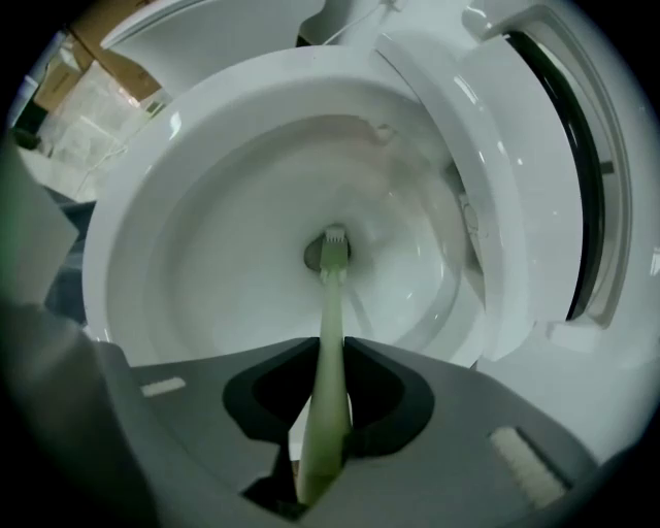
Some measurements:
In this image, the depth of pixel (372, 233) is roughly 10.4 in.
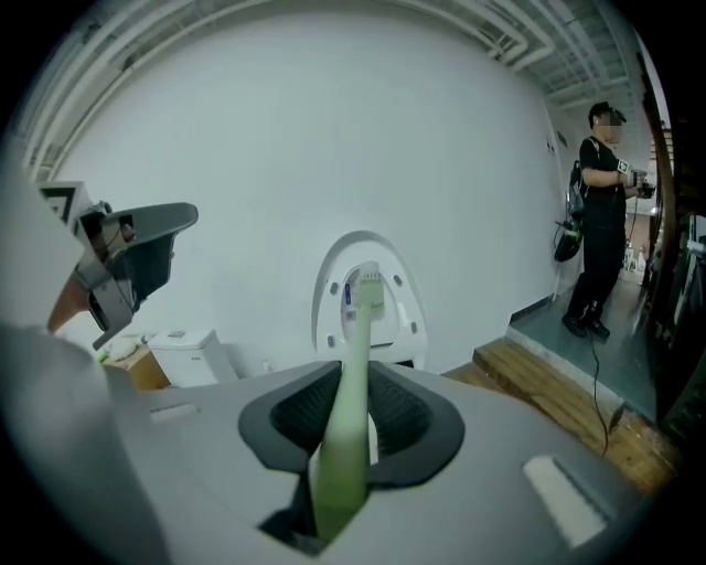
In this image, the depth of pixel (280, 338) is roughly 26.9 in.
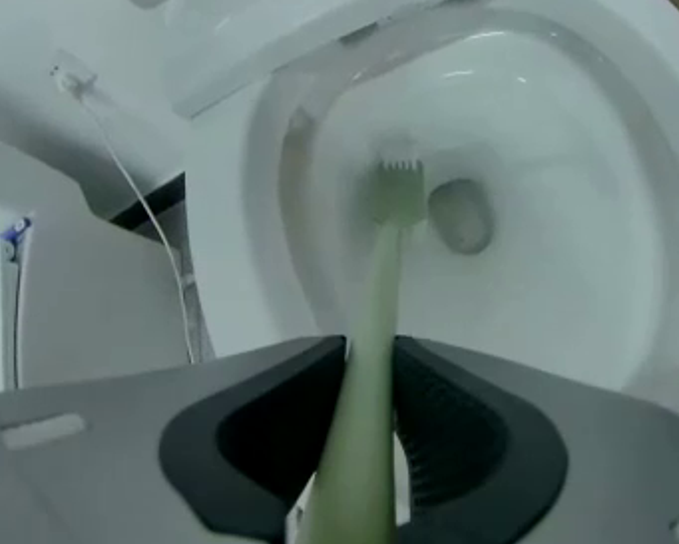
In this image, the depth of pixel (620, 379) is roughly 6.3 in.
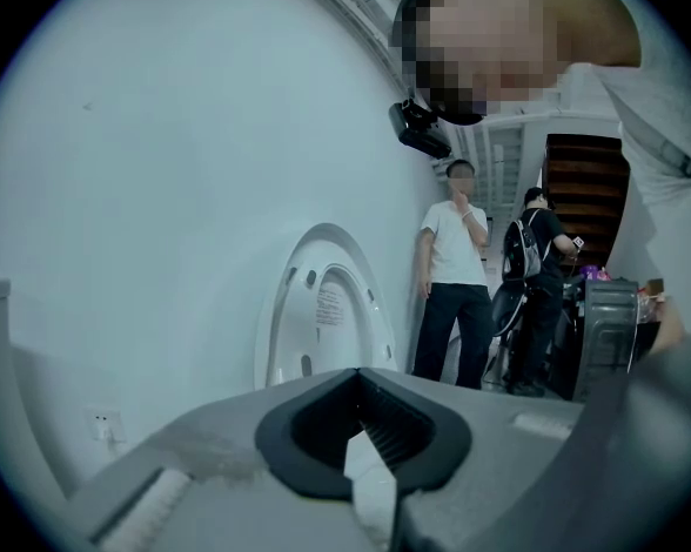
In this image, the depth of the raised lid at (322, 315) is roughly 17.2 in.
